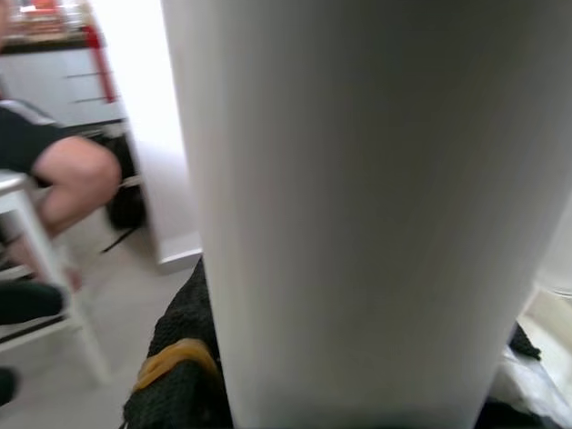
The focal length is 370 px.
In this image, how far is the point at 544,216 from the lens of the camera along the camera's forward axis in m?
0.048

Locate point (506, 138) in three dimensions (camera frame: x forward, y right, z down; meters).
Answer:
(0.041, 0.025, -0.009)

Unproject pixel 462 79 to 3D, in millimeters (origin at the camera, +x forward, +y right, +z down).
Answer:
(39, 19, -14)

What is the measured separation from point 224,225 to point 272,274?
0.035 ft

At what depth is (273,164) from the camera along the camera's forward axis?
0.045 meters

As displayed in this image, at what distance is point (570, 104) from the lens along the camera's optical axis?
0.041 metres

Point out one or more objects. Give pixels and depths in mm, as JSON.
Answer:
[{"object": "leg", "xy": [358, 204], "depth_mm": 45}]

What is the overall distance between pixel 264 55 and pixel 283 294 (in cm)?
3.0

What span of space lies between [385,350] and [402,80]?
0.036 meters

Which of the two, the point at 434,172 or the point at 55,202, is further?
the point at 55,202

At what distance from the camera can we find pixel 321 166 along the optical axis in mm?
44

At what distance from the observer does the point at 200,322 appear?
0.070 meters

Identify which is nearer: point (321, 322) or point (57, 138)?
point (321, 322)

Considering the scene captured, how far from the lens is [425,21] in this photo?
0.037 meters

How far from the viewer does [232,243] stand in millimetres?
54

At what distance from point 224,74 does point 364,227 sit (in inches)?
0.98

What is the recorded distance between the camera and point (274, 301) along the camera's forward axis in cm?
5.2
